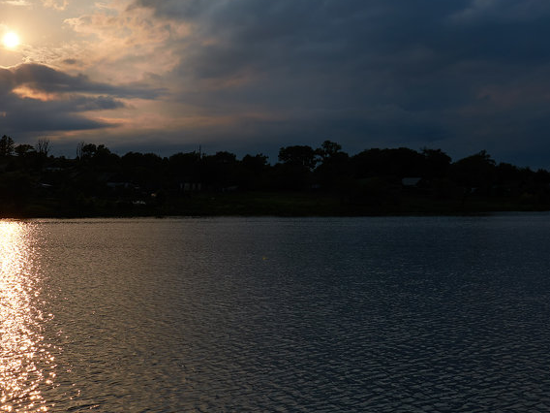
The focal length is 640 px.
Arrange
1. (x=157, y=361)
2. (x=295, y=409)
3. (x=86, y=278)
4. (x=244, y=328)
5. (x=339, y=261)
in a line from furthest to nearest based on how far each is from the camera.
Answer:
(x=339, y=261)
(x=86, y=278)
(x=244, y=328)
(x=157, y=361)
(x=295, y=409)

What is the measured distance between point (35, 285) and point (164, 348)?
26636 mm

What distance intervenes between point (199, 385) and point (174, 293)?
24.5 metres

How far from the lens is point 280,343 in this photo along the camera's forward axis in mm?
33061

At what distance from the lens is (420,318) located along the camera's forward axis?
4125 centimetres

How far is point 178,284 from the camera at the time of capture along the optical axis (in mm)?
54264

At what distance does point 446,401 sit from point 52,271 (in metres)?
48.1

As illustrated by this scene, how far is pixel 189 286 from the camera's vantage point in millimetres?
53226

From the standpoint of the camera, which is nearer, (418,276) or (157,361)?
(157,361)

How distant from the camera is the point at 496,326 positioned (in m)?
39.4

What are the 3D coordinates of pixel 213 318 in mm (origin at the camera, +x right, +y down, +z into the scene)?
(-3886, 6882, 39407)

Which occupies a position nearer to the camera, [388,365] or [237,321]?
[388,365]

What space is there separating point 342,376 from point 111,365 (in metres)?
10.0

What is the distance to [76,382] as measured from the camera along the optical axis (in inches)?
992

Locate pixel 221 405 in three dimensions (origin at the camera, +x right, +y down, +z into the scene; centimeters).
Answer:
(-198, 709, 2294)

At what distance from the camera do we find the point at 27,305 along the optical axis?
4340cm

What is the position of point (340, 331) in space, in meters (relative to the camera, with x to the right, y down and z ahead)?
(3.52, 6.95, 36.67)

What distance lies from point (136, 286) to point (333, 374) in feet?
96.0

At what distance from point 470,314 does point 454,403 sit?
19712 mm

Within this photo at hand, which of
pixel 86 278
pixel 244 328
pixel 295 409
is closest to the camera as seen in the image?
pixel 295 409

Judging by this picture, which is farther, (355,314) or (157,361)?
(355,314)

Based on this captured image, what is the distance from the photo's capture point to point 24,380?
82.8 feet

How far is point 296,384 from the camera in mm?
25895
